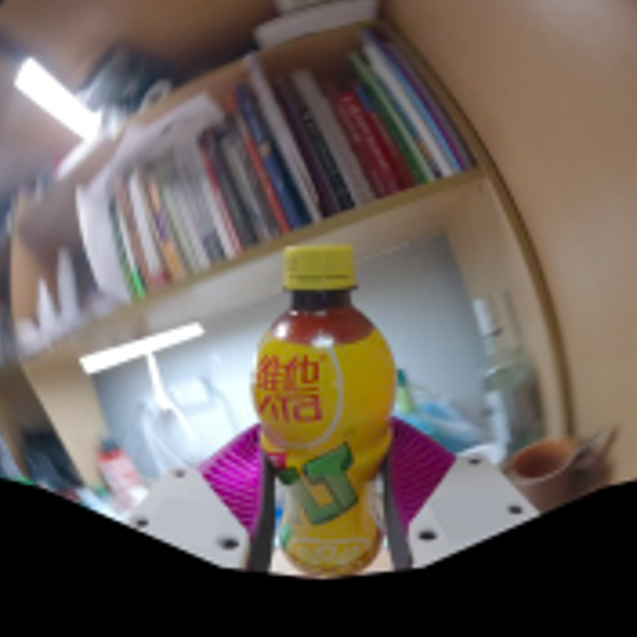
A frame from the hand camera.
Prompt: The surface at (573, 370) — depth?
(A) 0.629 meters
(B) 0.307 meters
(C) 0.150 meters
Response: B

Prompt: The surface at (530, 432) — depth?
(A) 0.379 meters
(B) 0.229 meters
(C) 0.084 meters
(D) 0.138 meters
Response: A

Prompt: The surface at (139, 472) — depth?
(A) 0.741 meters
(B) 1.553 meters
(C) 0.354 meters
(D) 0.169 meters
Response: A

